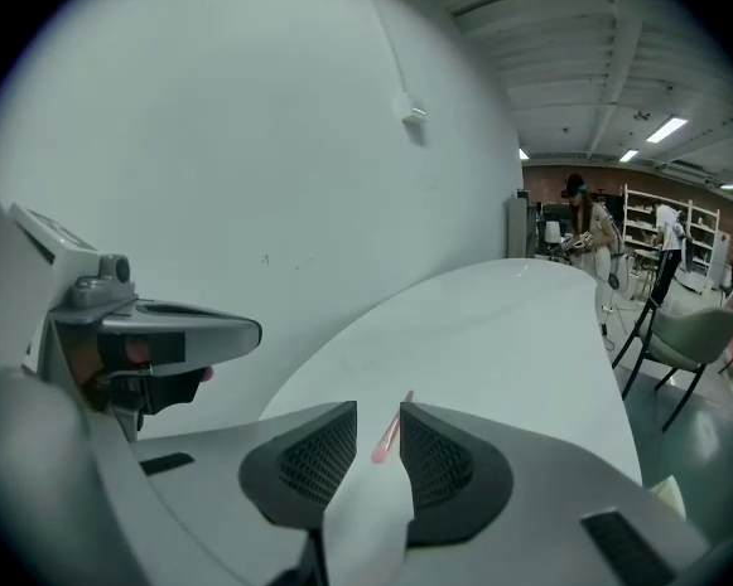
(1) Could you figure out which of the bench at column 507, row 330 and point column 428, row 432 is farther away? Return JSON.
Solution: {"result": "bench at column 507, row 330"}
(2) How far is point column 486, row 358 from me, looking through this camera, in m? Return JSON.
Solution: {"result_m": 0.285}
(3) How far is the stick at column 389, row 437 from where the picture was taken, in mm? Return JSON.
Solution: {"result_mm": 199}
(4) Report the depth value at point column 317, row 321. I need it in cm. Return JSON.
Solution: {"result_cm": 45.2}
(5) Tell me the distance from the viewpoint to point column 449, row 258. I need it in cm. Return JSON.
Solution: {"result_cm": 77.4}
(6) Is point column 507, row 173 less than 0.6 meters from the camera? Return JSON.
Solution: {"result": false}
